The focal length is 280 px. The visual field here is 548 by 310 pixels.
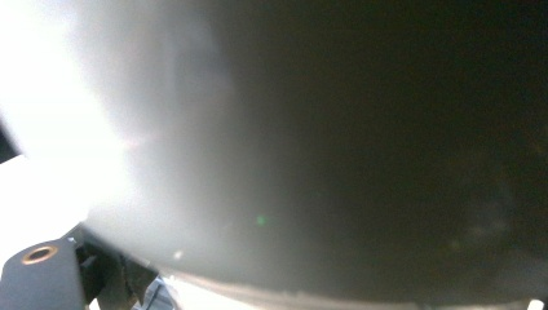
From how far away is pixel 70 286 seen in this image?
59mm

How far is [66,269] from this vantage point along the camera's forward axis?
63 millimetres

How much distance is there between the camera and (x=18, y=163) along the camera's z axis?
0.402 meters

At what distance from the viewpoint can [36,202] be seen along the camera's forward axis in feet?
1.109

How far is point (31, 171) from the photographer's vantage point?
38.8 cm

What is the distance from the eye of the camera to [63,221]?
313 mm

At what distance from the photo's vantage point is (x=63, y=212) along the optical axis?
32.4 cm

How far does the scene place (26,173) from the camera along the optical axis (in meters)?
0.382
